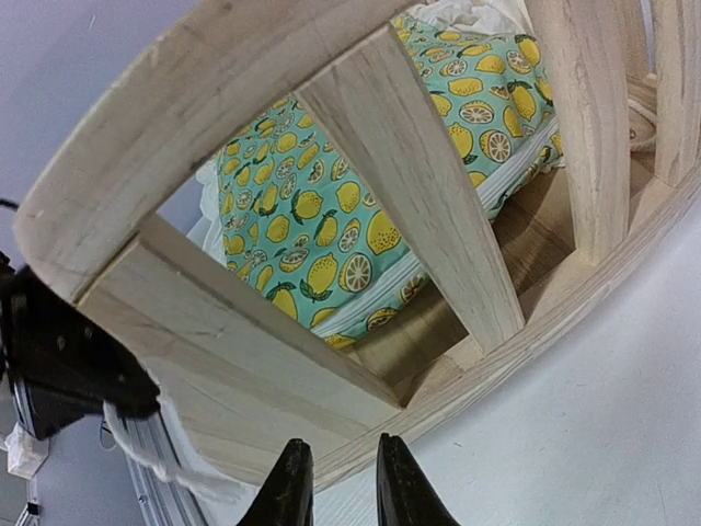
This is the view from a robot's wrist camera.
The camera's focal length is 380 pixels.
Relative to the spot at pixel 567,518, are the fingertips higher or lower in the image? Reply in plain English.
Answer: In the image, the fingertips appear higher than the spot at pixel 567,518.
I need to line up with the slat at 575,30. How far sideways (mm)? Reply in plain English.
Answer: 63 millimetres to the right to line up with the slat at 575,30.
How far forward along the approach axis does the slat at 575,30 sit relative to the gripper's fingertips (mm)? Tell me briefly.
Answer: That'd be 33 millimetres.
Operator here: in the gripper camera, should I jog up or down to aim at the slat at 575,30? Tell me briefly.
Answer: Looks like up.
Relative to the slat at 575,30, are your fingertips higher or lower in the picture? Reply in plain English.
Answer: The fingertips are lower in the picture.
